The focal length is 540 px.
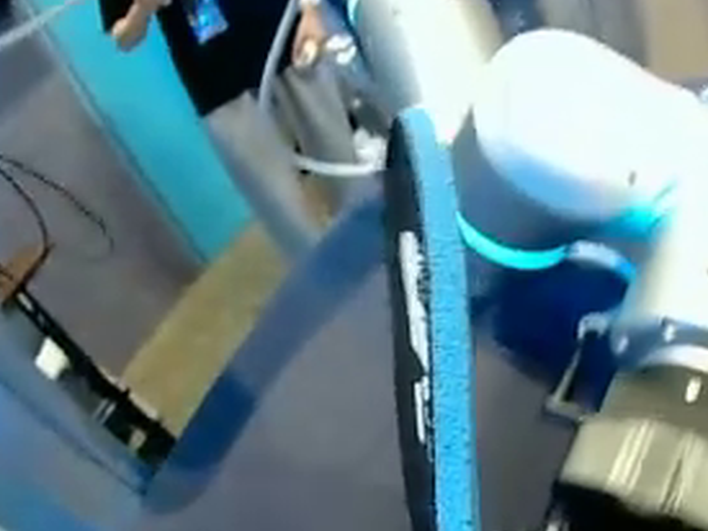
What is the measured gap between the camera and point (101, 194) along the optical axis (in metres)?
2.192

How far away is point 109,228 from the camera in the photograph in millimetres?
2232

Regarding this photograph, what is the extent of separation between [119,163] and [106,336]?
745 millimetres

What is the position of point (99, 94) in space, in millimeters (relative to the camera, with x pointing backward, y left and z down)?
(-2096, 1119, -784)

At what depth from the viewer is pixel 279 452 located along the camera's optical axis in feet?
1.274

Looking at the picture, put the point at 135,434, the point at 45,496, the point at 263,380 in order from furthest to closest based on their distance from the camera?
the point at 135,434, the point at 45,496, the point at 263,380

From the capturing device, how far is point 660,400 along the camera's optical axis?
0.160 m

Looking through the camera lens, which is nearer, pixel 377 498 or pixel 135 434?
pixel 377 498

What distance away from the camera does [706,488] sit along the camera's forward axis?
0.408ft

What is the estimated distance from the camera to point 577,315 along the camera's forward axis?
1.175ft

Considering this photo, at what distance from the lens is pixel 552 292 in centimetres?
38.6

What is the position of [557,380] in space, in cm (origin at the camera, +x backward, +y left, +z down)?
(-32.5, -13.0, 7.2)

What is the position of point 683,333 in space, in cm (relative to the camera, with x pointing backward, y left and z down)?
(-18.4, -12.9, 2.2)

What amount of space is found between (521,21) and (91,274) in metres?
1.983

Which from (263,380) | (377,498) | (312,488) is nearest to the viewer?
(377,498)

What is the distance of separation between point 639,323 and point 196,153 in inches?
98.61

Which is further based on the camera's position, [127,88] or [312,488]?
[127,88]

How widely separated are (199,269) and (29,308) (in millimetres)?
1508

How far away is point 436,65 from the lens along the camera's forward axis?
337 mm

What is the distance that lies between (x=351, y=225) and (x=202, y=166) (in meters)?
2.105

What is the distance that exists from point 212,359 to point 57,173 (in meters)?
1.055

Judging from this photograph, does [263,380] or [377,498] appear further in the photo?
[263,380]

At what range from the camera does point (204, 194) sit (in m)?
2.550
